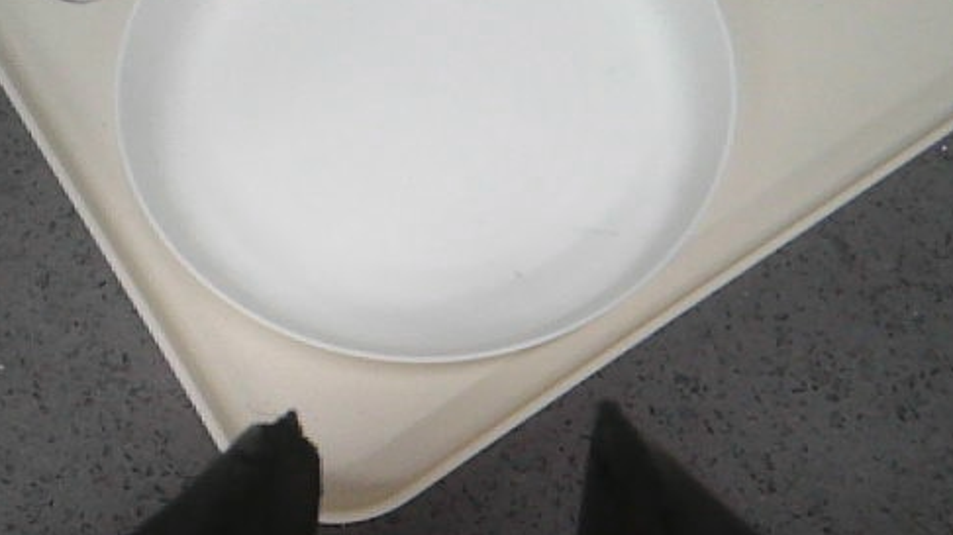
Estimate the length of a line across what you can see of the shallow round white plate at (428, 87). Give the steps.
True size ≈ 18.5 cm
Opposite edges: (118, 103), (734, 103)
Size in the image = 734 − 118 = 616 px
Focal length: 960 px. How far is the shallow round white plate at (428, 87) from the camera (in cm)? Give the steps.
Distance from the camera = focal length × true size ÷ size in the image = 960 × 18.5 ÷ 616 = 28.8 cm
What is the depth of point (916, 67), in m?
0.31
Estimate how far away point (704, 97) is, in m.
0.30
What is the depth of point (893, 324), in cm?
28.1
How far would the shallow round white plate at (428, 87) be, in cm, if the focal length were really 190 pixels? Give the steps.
Distance from the camera = focal length × true size ÷ size in the image = 190 × 18.5 ÷ 616 = 5.7 cm
